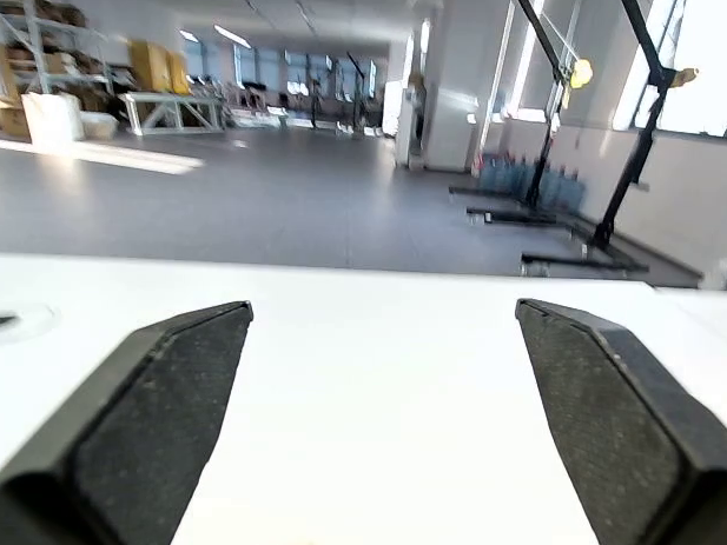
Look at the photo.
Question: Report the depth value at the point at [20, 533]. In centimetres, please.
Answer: 4.5 centimetres

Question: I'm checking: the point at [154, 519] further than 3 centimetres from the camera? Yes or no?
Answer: yes

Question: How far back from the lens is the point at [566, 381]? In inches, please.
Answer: 2.9 inches

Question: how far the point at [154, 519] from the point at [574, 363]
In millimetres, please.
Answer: 84 millimetres

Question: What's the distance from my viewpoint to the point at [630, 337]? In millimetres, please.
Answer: 64 millimetres

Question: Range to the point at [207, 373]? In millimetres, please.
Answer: 80 millimetres

